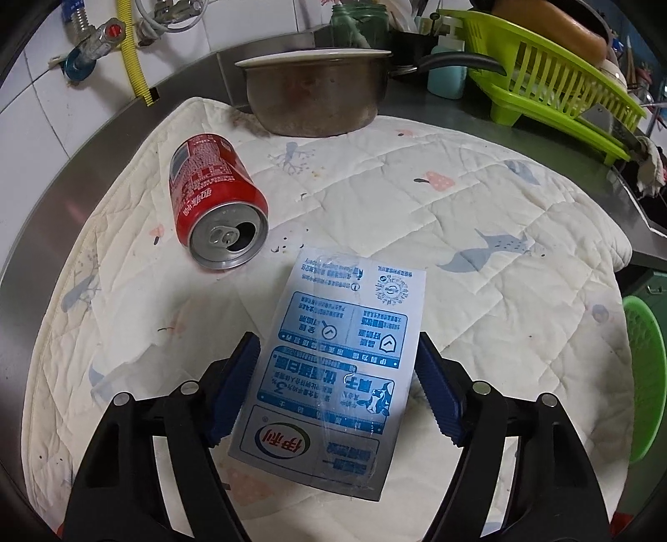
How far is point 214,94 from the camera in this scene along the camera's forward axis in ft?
1.001

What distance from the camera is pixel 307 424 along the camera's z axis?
0.280ft

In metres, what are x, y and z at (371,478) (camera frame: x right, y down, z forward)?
(0.013, 0.079, 0.073)

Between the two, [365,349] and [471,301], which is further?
[471,301]

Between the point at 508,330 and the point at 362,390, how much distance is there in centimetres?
10.9

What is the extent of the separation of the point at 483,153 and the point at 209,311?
1.017 feet

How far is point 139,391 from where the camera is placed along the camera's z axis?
127 mm

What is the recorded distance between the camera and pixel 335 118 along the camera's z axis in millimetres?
242

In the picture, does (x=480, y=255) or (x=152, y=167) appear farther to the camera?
(x=152, y=167)

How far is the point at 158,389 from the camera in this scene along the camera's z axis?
0.421ft

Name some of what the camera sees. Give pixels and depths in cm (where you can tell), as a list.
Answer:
- green dish rack [555,96]
- quilted cloth [459,217]: 18.5 cm
- red soda can [217,209]: 13.4 cm
- steel pot [313,100]: 22.1 cm

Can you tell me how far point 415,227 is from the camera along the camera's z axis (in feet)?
0.599

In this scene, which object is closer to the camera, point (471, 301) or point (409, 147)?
point (471, 301)

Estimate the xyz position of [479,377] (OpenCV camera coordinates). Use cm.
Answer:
(8.3, 6.3, 12.3)

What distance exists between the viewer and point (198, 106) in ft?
0.872

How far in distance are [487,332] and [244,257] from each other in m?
0.168

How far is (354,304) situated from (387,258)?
0.228ft

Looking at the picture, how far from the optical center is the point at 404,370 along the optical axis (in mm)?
95
